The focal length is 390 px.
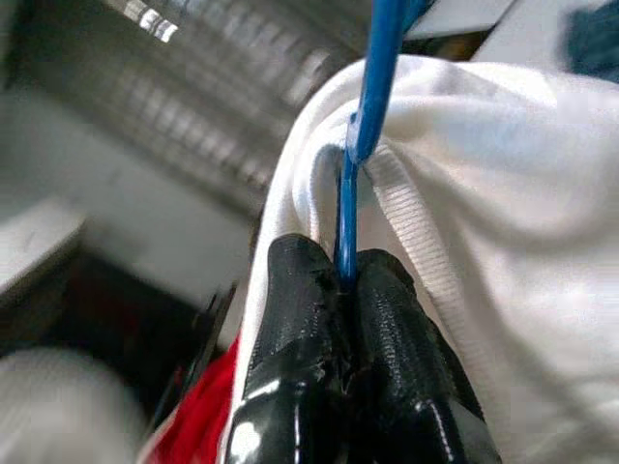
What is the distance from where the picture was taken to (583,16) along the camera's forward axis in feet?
1.034

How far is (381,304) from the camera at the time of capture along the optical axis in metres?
0.070

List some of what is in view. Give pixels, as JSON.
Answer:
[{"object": "white shirt", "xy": [503, 222]}, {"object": "blue hanger", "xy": [372, 92]}]

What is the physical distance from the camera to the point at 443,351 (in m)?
0.069

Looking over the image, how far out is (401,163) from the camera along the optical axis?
0.105m

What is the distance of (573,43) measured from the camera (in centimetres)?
32.4

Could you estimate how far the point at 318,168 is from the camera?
0.100 metres
